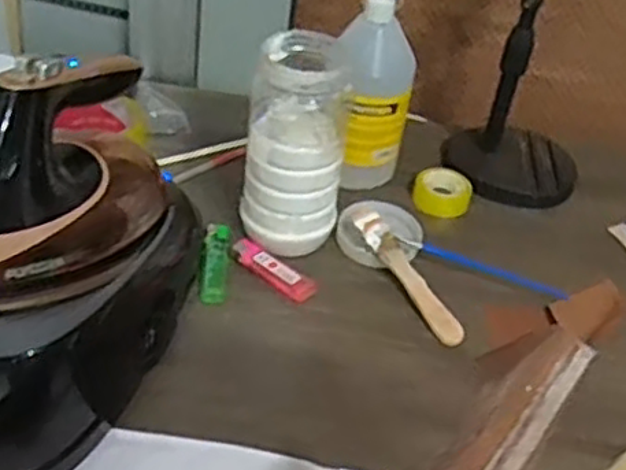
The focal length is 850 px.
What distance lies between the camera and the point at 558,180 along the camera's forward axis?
804 mm

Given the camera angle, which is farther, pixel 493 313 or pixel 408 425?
pixel 493 313

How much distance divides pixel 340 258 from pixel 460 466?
428 millimetres

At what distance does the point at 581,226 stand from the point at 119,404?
44.4cm

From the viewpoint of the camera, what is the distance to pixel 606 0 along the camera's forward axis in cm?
82.9

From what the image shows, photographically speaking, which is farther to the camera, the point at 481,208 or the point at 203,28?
the point at 203,28

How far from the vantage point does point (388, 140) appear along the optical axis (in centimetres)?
74.4

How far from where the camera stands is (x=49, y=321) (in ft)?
1.690

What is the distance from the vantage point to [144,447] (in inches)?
20.74

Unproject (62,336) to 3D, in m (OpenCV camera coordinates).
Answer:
(-0.155, 0.063, 0.521)

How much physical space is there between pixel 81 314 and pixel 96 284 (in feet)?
0.071

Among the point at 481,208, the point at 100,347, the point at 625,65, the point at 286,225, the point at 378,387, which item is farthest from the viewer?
the point at 625,65

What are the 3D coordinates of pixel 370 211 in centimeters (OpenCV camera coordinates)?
(4.9, -2.0, 71.8)

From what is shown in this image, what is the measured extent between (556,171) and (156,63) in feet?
1.378

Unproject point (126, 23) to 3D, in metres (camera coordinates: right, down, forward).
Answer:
(-0.191, -0.216, 0.866)

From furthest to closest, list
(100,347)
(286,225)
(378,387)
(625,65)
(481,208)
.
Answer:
(625,65) → (481,208) → (286,225) → (378,387) → (100,347)

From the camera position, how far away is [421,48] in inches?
34.79

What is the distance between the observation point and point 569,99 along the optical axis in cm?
88.4

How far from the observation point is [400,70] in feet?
2.367

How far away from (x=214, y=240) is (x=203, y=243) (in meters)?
0.011

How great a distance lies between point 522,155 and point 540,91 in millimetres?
110

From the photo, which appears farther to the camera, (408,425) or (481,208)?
(481,208)

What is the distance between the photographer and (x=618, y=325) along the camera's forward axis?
2.213 feet
